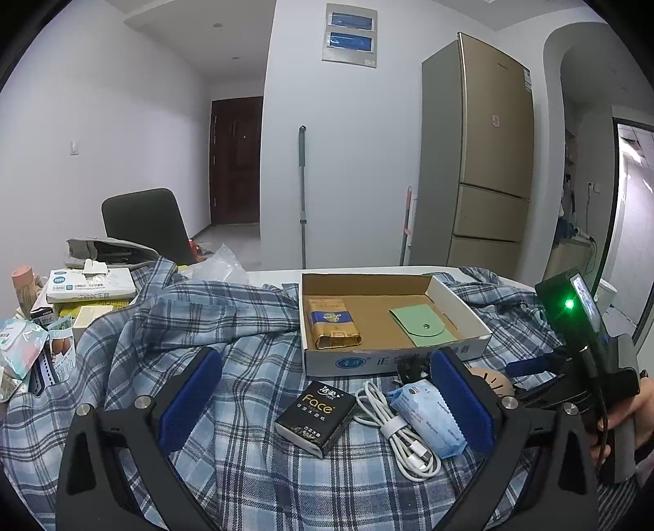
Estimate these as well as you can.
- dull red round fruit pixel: Not in view.
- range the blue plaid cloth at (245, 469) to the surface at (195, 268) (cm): 30.7
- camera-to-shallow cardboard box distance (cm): 25.3
